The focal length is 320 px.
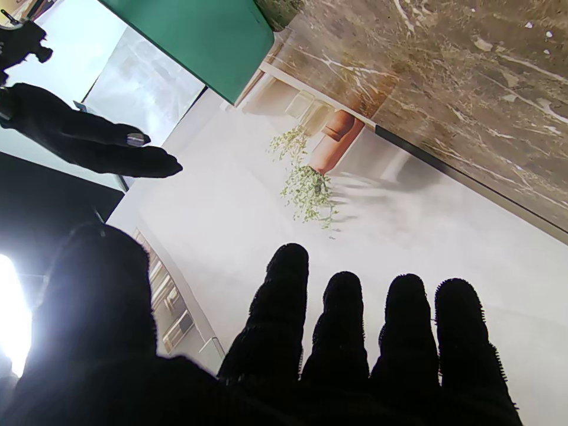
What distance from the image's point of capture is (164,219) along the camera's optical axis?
3.477 ft

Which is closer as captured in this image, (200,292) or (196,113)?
(200,292)

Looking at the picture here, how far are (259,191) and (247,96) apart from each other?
347mm

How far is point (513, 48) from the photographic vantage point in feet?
0.660

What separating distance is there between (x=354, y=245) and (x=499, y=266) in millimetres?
272

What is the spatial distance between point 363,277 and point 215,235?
17.58 inches

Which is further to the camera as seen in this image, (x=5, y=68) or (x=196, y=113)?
(x=196, y=113)

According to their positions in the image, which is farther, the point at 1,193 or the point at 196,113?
the point at 1,193

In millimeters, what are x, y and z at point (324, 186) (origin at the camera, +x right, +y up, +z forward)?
(99, 62, 762)

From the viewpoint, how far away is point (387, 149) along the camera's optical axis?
69.3 centimetres

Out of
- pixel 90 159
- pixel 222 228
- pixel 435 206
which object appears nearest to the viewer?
pixel 90 159

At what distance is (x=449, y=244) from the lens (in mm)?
565

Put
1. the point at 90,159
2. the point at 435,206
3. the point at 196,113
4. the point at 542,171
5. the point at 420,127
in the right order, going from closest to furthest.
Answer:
the point at 542,171, the point at 90,159, the point at 420,127, the point at 435,206, the point at 196,113

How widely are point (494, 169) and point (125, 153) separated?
0.464 metres

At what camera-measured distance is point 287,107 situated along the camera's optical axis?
2.981 feet

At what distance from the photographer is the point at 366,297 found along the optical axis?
62.4 cm

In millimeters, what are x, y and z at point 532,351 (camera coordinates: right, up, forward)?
(373, -208, 445)

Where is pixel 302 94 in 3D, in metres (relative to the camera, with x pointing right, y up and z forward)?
(0.054, 0.321, 0.883)

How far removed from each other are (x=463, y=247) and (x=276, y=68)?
0.601 metres

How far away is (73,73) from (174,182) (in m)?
2.164

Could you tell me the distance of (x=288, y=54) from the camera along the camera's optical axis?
24.13 inches

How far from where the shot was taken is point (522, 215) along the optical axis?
49.6cm

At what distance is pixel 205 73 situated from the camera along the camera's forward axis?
515mm
